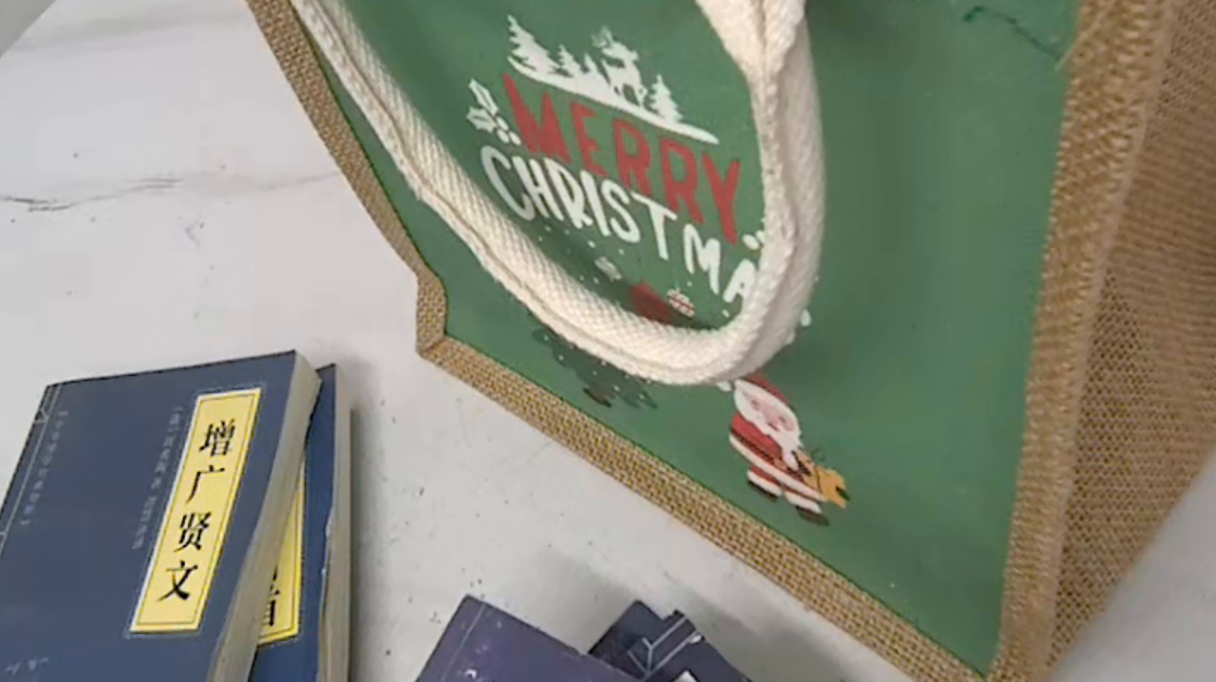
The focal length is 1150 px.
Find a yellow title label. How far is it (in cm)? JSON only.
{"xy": [192, 522], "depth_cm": 42.2}
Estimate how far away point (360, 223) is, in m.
0.53
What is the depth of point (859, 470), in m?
0.31
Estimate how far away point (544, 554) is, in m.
0.41
